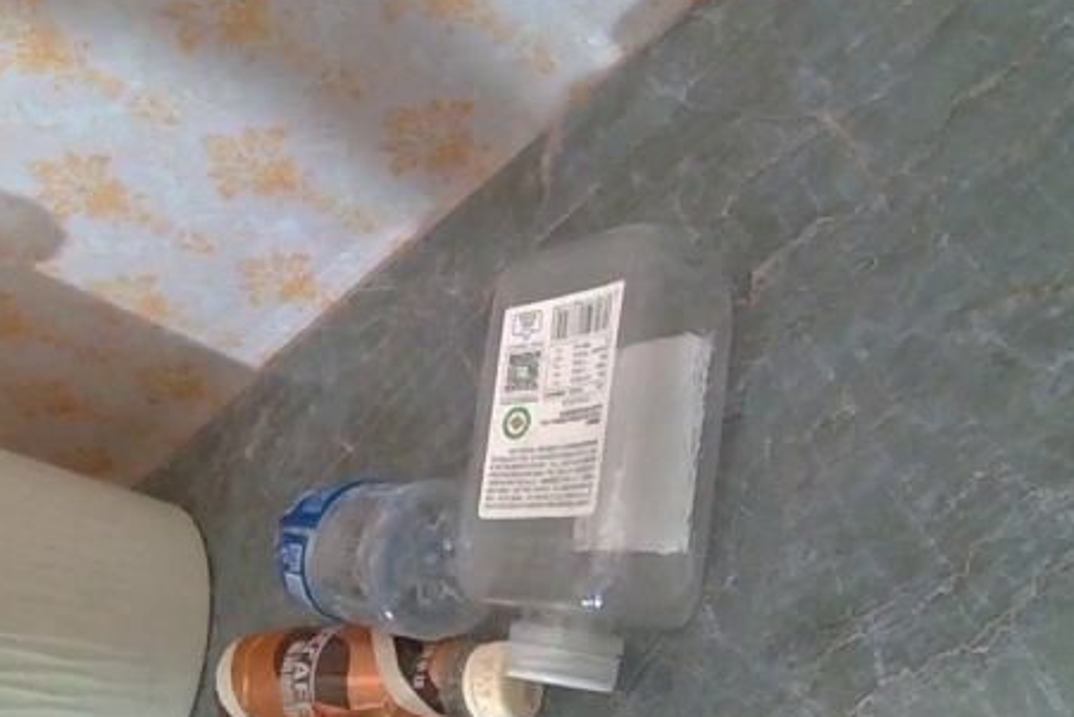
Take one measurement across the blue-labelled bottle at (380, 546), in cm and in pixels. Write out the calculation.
True size ~ 6.1 cm
Edges: (379, 481), (383, 631)
Apparent size = sqrt((383 - 379)**2 + (631 - 481)**2) = 150 px
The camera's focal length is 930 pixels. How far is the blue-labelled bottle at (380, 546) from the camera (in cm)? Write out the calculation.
Depth = focal length * true size / apparent size = 930 * 6.1 / 150 = 37.8 cm
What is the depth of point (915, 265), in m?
0.30
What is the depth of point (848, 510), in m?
0.30
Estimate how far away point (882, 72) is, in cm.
33.4
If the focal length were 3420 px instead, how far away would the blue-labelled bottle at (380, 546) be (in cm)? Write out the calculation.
Depth = focal length * true size / apparent size = 3420 * 6.1 / 150 = 139.1 cm
